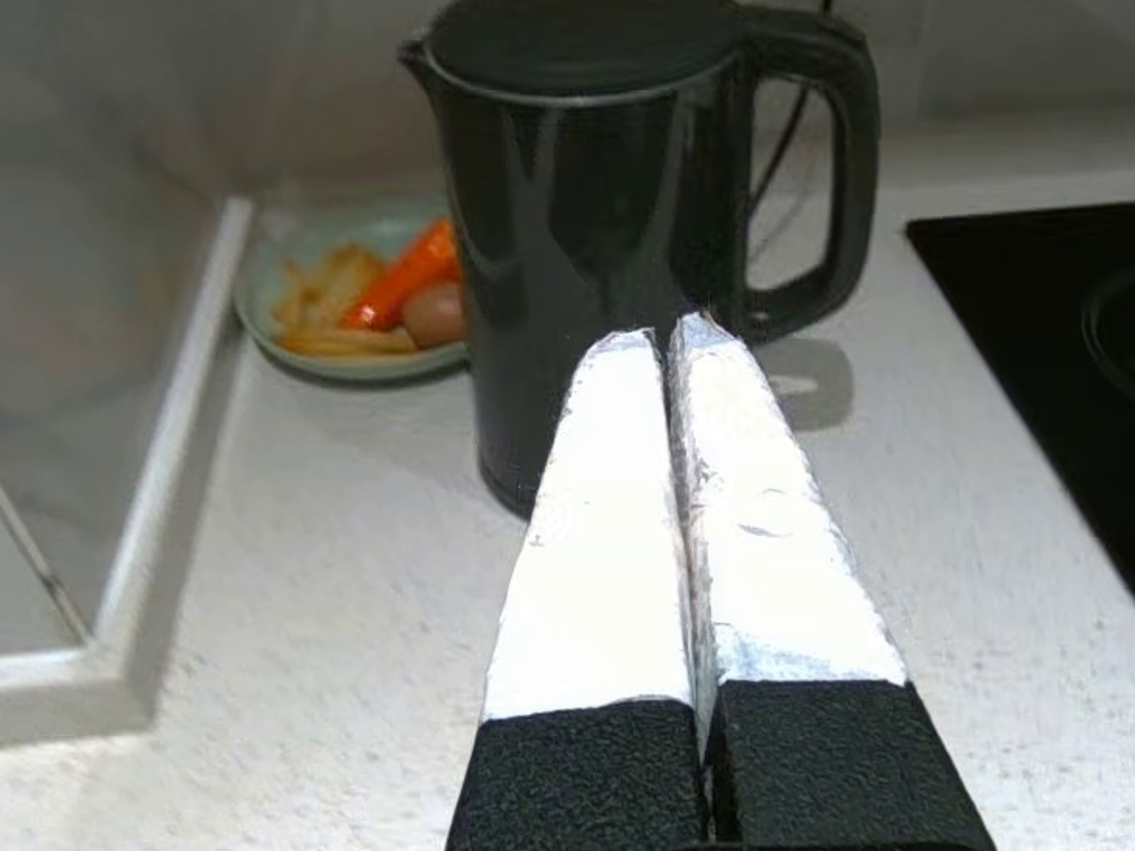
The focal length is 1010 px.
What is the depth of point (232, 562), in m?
0.520
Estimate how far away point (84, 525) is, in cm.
44.0
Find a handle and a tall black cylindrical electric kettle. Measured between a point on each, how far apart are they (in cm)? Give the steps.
Handle: at (808, 48), depth ≈ 40.0 cm
Tall black cylindrical electric kettle: at (587, 69), depth ≈ 37.8 cm
Difference in the image plane ≈ 8.9 cm
Depth difference = 40.0 − 37.8 = 2.2 cm
Straight-line distance = √(difference in the image plane² + depth difference²) = √(8.9² + 2.2²) = 9.2 cm
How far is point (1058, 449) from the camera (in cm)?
54.9
